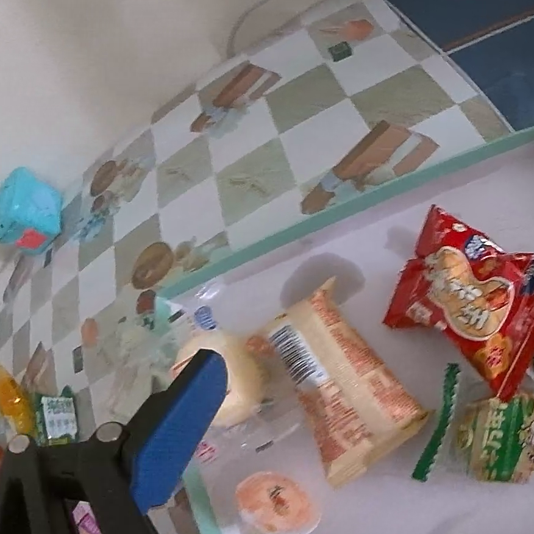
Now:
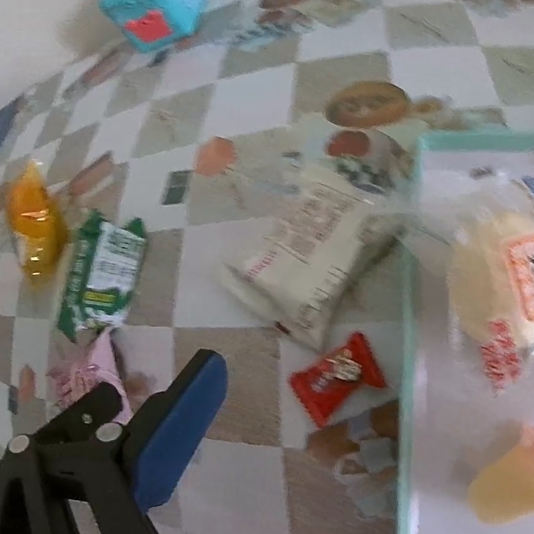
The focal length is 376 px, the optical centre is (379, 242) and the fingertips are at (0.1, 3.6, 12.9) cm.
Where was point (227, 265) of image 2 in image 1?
[105, 406]
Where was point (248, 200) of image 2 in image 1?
[110, 359]
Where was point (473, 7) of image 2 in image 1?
[213, 131]
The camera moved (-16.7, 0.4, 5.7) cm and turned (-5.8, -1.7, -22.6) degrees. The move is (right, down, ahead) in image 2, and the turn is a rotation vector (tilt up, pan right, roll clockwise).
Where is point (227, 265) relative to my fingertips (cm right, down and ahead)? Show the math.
Same point in image 1: (105, 406)
Lens distortion: too large to triangulate
Depth ≈ 17.7 cm
Right of the camera ≈ -7.6 cm
Down from the camera ≈ 1.1 cm
From the fingertips = (right, down, depth) - fingertips = (-7.6, 1.1, 17.7) - (0.1, 3.6, 12.9) = (-7.7, -2.5, 4.8) cm
Is that point where the fingertips would close? no
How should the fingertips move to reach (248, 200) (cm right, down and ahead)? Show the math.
Same point in image 1: (110, 359)
Lens distortion: too large to triangulate
Depth ≈ 20.8 cm
Right of the camera ≈ -7.6 cm
Down from the camera ≈ -2.4 cm
From the fingertips = (right, down, depth) - fingertips = (-7.6, -2.4, 20.8) - (0.1, 3.6, 12.9) = (-7.7, -6.0, 7.9) cm
Is that point where the fingertips would close? no
